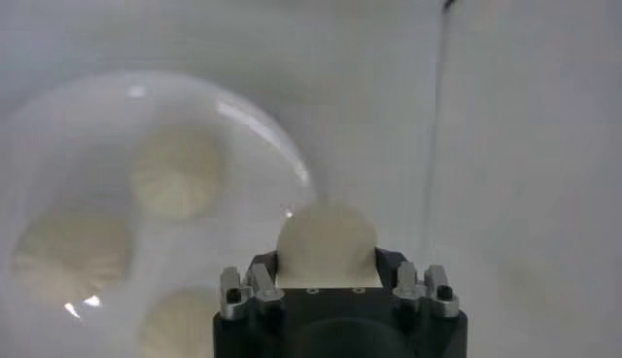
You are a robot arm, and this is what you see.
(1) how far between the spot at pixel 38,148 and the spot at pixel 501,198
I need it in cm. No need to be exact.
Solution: roughly 44 cm
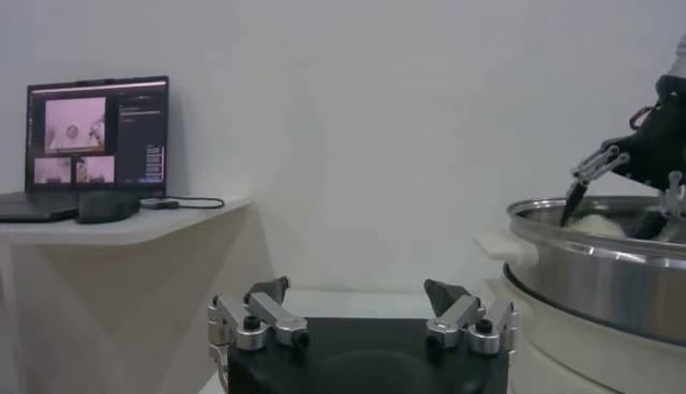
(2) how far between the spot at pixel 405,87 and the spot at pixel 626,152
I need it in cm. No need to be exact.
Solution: roughly 39 cm
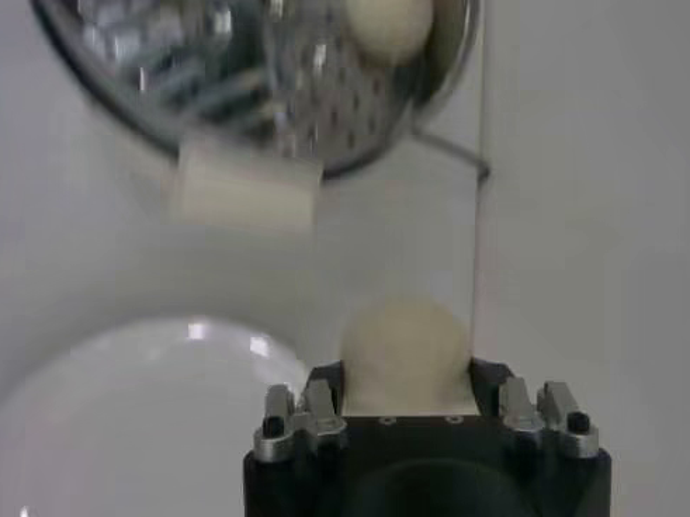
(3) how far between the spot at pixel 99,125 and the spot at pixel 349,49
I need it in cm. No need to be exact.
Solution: roughly 25 cm
